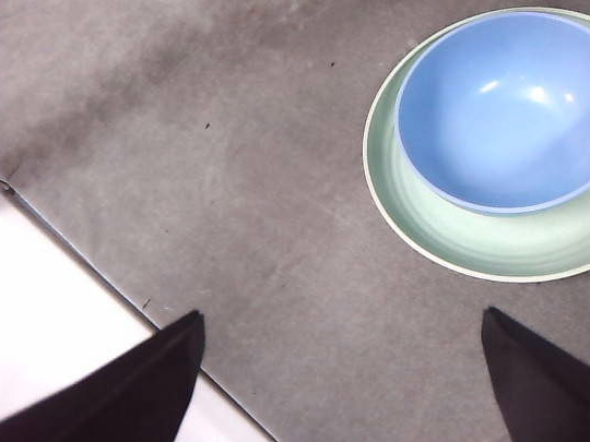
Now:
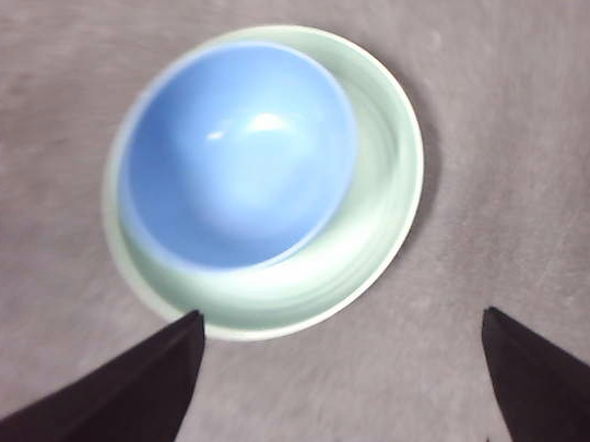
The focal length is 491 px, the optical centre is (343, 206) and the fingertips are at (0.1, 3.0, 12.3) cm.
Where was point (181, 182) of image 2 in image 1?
[434, 121]
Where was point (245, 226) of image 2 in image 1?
[477, 177]
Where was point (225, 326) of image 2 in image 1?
[430, 252]
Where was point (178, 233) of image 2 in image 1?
[423, 159]
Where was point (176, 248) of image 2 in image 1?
[418, 167]
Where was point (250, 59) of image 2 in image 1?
[544, 31]
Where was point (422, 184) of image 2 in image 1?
out of view
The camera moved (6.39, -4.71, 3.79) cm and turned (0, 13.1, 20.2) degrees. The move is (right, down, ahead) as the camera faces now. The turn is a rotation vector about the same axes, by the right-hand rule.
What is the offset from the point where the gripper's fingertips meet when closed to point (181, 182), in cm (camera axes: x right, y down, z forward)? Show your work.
In image 1: (434, 121)
Lens distortion: small
Corrected for the turn = (434, 121) rotated by (0, -13.1, -20.2) degrees = (288, 115)
Parallax in x = 288 - 181 = 107 px
Pixels from centre = 288 - 343 = -55 px
Depth = (focal length * move right - pixels from centre * move ahead) / parallax = (491 * 6.39 - (-55) * 3.79) / 107 = (3137.49 - (-208.45)) / 107 = 3345.94 / 107 = 31.3 cm
Right of the camera = (x - centre x) * depth / focal length = (181 - 343) * 31.3 / 491 = -10.3 cm
Down from the camera = (y - centre y) * depth / focal length = (182 - 206) * 31.3 / 491 = -1.5 cm
From the fingertips = (right, down, depth) - fingertips = (-10.3, -1.5, 31.3) - (0.1, 3.0, 12.3) = (-10.4, -4.5, 19.0) cm
Between the fingers? no
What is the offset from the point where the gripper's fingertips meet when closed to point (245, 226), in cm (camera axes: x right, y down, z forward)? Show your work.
In image 1: (477, 177)
Lens distortion: small
Corrected for the turn = (477, 177) rotated by (0, -13.1, -20.2) degrees = (346, 154)
Parallax in x = 346 - 245 = 101 px
Pixels from centre = 346 - 343 = 3 px
Depth = (focal length * move right - pixels from centre * move ahead) / parallax = (491 * 6.39 - 3 * 3.79) / 101 = (3137.49 - 11.37) / 101 = 3126.12 / 101 = 31.0 cm
Right of the camera = (x - centre x) * depth / focal length = (245 - 343) * 31.0 / 491 = -6.2 cm
Down from the camera = (y - centre y) * depth / focal length = (226 - 206) * 31.0 / 491 = 1.3 cm
From the fingertips = (right, down, depth) - fingertips = (-6.2, 1.3, 31.0) - (0.1, 3.0, 12.3) = (-6.3, -1.7, 18.7) cm
Between the fingers? no
